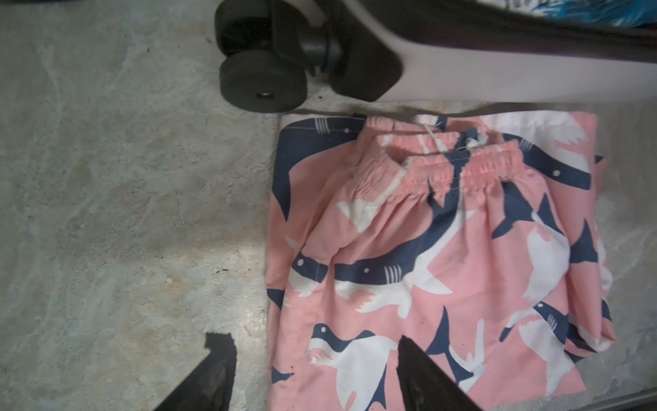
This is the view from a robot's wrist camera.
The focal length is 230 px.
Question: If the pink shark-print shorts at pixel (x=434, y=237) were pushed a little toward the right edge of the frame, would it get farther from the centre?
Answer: Yes.

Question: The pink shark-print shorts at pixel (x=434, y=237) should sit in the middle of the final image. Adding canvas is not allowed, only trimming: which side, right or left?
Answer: Left.

